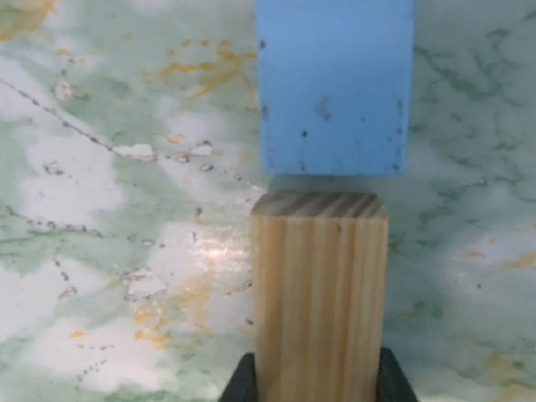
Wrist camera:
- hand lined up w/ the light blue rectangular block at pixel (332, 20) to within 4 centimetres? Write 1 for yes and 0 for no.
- 0
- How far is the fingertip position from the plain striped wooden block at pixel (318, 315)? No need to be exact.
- 1 inch
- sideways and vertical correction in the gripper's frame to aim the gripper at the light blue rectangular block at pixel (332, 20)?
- right by 0.5 centimetres / up by 8.1 centimetres
